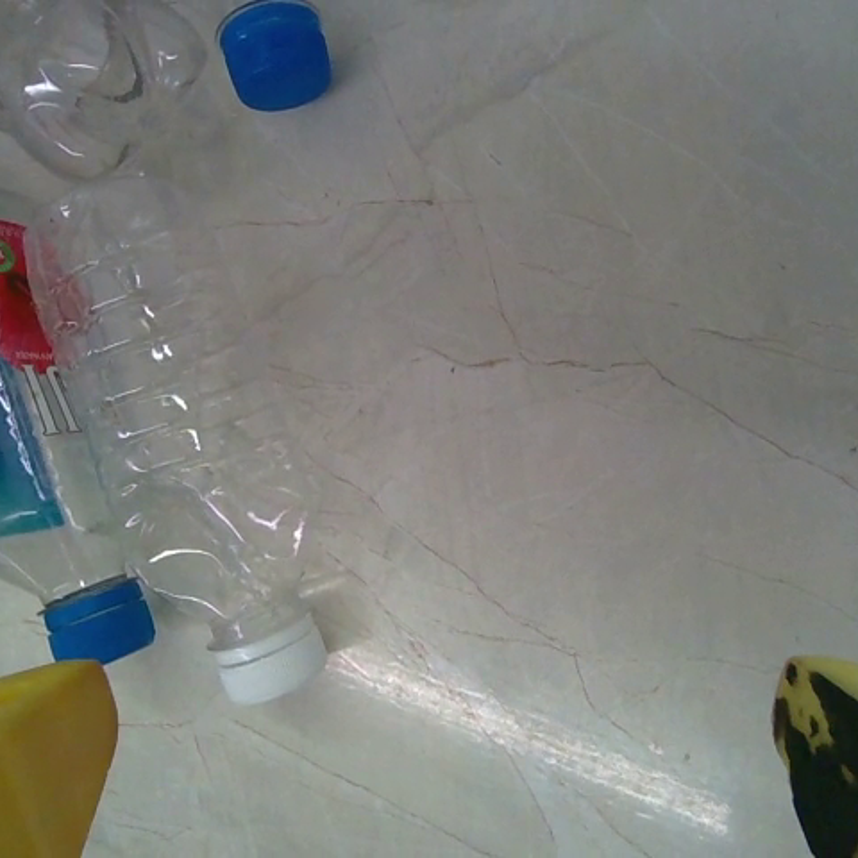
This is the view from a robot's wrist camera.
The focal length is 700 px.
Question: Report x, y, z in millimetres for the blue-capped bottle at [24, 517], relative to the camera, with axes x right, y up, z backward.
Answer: (-122, -26, -209)

